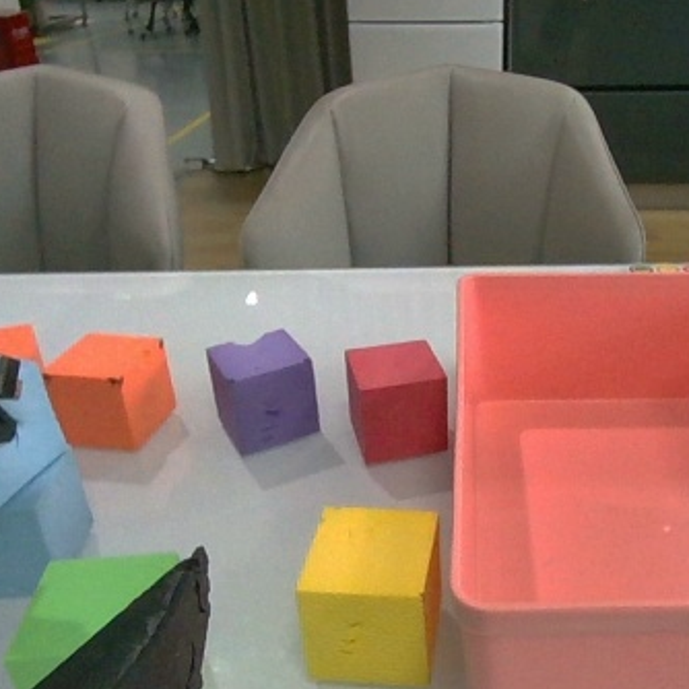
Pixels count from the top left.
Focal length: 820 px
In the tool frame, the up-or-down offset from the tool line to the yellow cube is 20.0 cm down.
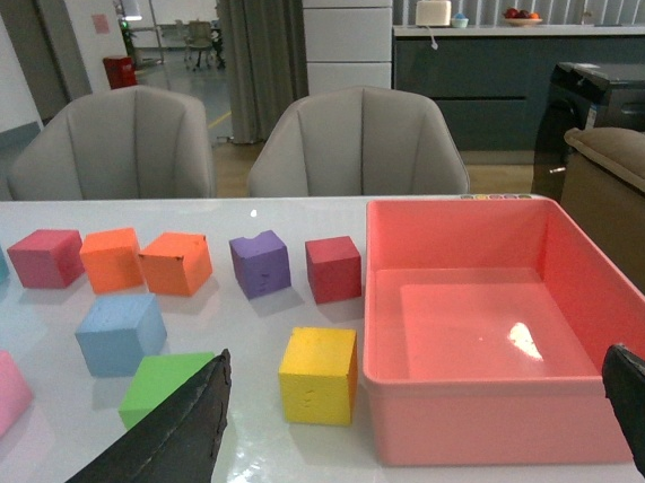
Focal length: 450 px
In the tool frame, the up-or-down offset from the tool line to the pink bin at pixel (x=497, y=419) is 19.7 cm down.
